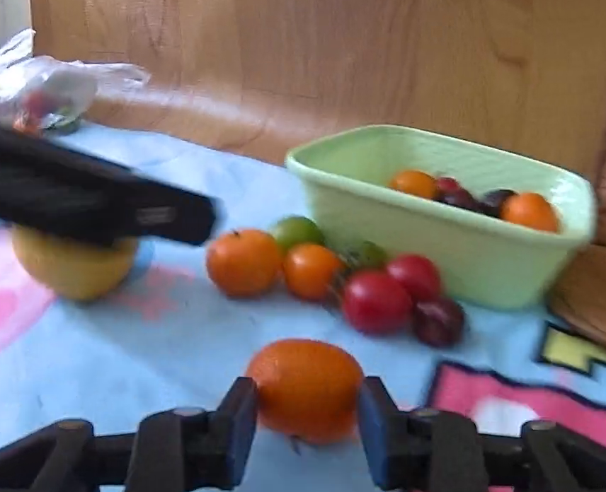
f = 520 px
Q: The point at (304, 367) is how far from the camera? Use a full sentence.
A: From the viewpoint of this photo, the point at (304, 367) is 5.3 in away.
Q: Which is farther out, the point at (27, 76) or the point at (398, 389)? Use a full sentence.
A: Out of the point at (27, 76) and the point at (398, 389), the one further from the camera is the point at (27, 76).
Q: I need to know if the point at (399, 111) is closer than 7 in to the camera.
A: No.
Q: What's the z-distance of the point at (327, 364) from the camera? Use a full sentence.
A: The image puts the point at (327, 364) at a depth of 5.3 in.
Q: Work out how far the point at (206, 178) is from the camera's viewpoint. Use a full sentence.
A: Measured from the camera, the point at (206, 178) is 15.9 in away.
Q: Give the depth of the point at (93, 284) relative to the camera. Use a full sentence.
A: From where the picture was taken, the point at (93, 284) is about 9.3 in away.
